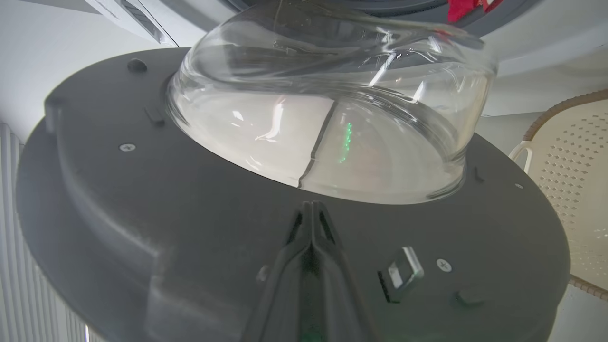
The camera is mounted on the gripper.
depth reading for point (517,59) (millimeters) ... 280
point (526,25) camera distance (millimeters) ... 227
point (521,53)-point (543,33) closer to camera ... point (543,33)
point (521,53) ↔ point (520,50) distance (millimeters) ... 8
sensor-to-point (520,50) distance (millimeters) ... 264
